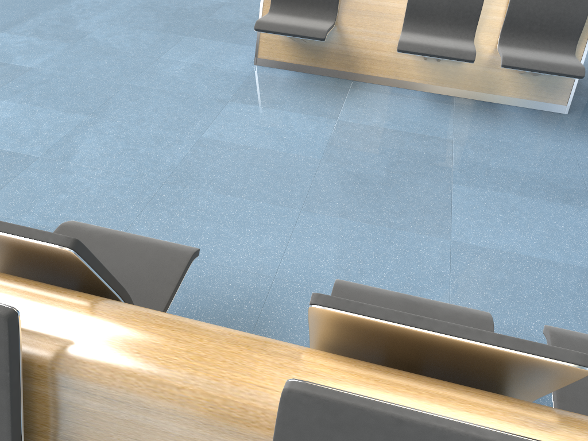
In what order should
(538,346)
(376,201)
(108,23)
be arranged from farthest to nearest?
(108,23) → (376,201) → (538,346)

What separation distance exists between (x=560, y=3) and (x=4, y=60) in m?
3.86

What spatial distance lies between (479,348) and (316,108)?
2705mm

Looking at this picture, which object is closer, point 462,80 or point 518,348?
point 518,348

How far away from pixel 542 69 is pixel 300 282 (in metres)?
2.14

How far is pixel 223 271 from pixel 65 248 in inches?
48.1

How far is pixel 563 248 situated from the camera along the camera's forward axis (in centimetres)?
244

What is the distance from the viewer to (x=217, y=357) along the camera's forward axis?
935mm

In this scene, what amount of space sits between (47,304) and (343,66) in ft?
10.4

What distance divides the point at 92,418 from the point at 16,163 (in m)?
2.19

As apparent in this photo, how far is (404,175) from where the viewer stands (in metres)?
2.84

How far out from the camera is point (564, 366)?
33.6 inches

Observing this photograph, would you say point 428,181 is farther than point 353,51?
No

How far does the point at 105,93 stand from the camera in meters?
3.39

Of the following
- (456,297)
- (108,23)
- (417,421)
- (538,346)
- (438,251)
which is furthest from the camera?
(108,23)

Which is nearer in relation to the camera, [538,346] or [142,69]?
[538,346]

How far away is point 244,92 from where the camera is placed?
352cm

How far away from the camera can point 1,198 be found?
8.17 feet

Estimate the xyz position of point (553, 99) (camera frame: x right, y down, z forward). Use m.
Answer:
(1.80, -0.84, 3.53)

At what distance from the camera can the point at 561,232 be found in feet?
8.29

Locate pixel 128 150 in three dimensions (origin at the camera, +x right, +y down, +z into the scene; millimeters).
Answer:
(-937, -395, 2881)

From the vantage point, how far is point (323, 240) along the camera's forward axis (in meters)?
2.39

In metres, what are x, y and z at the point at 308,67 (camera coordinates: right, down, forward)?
(0.11, -1.15, 3.81)
